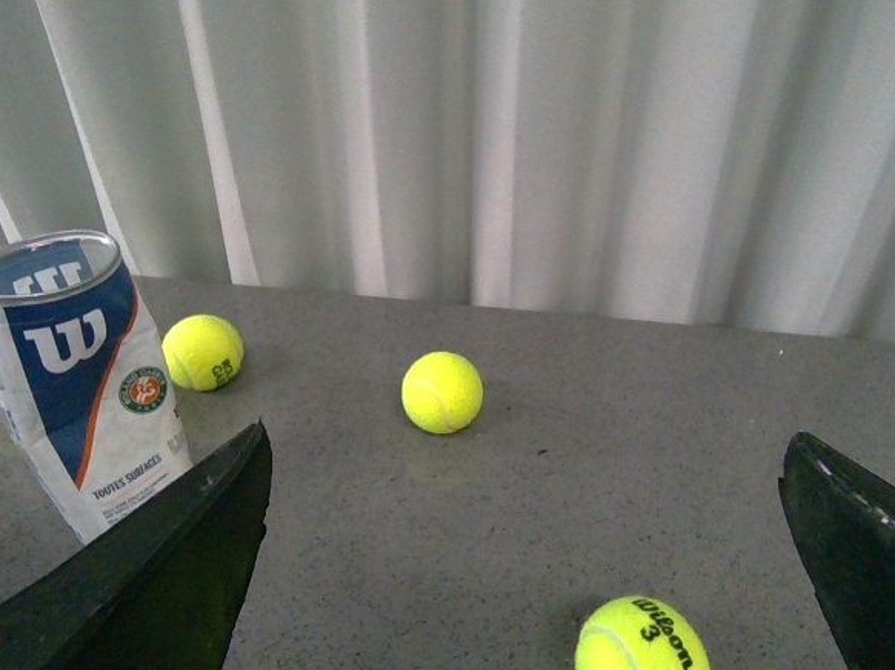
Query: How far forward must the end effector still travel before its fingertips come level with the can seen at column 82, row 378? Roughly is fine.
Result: 17 cm
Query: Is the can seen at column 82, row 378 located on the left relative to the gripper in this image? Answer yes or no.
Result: yes
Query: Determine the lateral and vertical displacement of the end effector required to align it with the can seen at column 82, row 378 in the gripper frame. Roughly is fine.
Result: left: 20 cm / down: 11 cm
